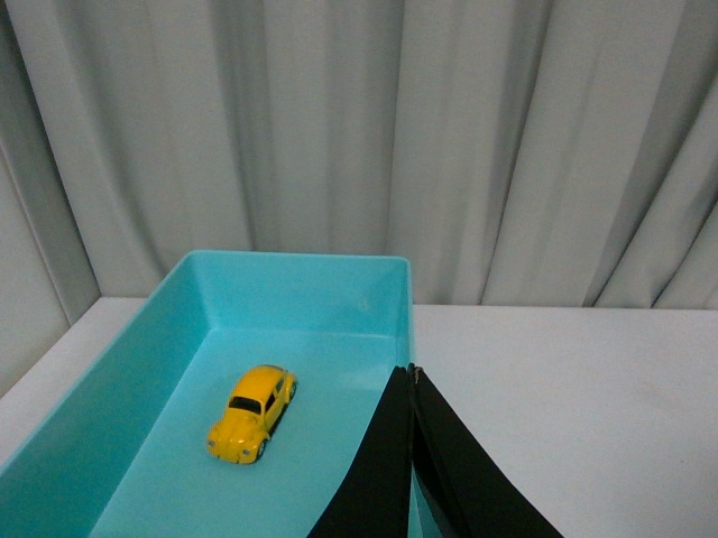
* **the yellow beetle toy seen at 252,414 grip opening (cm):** 4.5
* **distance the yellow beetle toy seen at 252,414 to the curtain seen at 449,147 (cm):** 31.7
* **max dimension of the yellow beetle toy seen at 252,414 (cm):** 9.1
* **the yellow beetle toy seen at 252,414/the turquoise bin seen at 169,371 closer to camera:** yellow beetle toy
